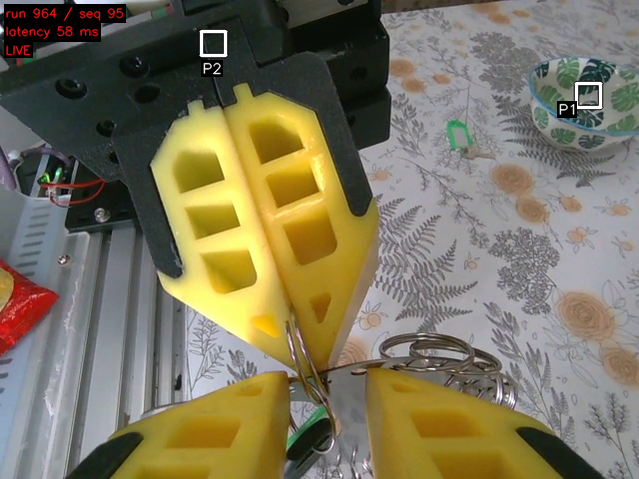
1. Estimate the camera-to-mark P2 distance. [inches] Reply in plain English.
The depth of mark P2 is 3.5 inches.
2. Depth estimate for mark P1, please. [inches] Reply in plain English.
The range from the camera to mark P1 is 16.5 inches.
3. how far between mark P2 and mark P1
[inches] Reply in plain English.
The estimated distance from mark P1 to mark P2 is 18.5 inches.
